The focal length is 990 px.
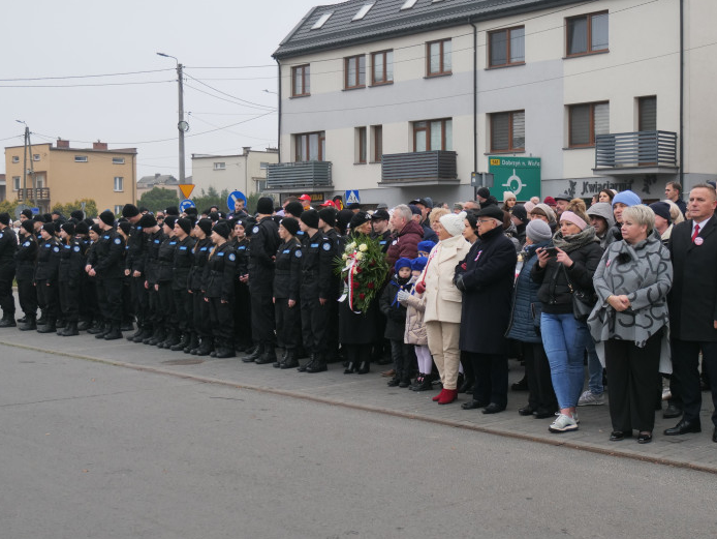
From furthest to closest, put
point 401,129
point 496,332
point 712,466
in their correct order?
point 401,129, point 496,332, point 712,466

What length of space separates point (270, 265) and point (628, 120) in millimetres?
19983

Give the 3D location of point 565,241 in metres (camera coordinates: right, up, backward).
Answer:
(1.91, 0.26, -9.00)

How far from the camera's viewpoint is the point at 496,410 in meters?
9.92

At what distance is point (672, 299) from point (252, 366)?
667cm

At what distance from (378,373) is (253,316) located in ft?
7.25

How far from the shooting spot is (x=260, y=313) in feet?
45.2

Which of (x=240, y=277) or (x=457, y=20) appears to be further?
(x=457, y=20)

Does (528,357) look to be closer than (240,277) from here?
Yes

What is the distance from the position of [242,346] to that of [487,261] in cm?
653

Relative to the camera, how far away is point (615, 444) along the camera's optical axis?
27.2 ft

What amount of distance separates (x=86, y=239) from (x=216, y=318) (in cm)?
477

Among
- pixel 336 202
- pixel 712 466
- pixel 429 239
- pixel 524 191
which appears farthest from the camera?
pixel 524 191

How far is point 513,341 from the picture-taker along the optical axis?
34.2 ft

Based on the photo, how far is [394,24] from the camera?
3878cm

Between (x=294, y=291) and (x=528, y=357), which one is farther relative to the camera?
(x=294, y=291)

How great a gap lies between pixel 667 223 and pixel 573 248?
1656 mm

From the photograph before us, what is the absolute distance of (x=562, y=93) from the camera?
3286 cm

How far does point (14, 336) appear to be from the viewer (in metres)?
17.7

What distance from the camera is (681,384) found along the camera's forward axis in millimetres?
8585

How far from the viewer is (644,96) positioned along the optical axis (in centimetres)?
3031

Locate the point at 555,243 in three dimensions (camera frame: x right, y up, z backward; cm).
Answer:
(183, 24, -909)

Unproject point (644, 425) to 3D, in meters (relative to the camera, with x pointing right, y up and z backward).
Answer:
(2.44, -1.34, -8.31)
